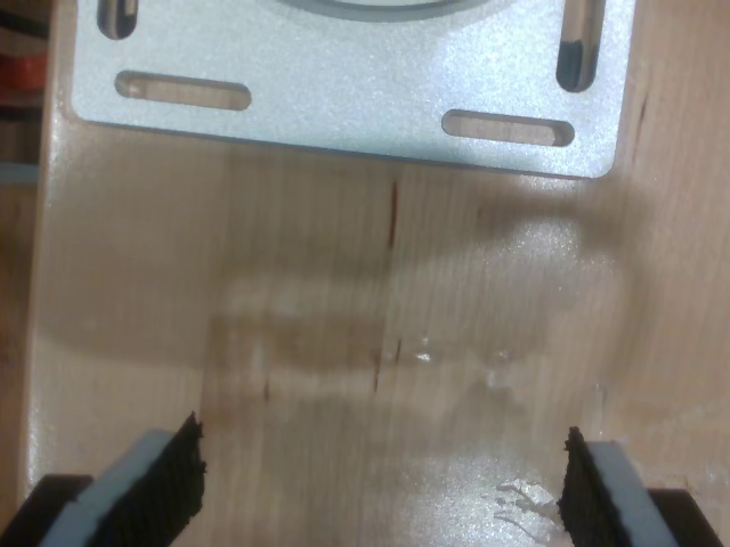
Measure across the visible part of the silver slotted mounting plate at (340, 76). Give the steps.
Real size ≈ 13.4 cm
Edge pixels: (73, 88), (623, 88)
Size in pixels = 623 - 73 = 550 px
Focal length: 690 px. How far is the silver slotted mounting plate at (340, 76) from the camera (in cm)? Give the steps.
Depth = focal length * real size / size in pixels = 690 * 13.4 / 550 = 16.8 cm
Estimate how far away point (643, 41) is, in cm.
17.2
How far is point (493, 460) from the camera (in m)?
0.184
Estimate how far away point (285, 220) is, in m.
0.177
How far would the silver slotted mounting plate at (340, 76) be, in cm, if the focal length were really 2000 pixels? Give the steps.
Depth = focal length * real size / size in pixels = 2000 * 13.4 / 550 = 48.7 cm
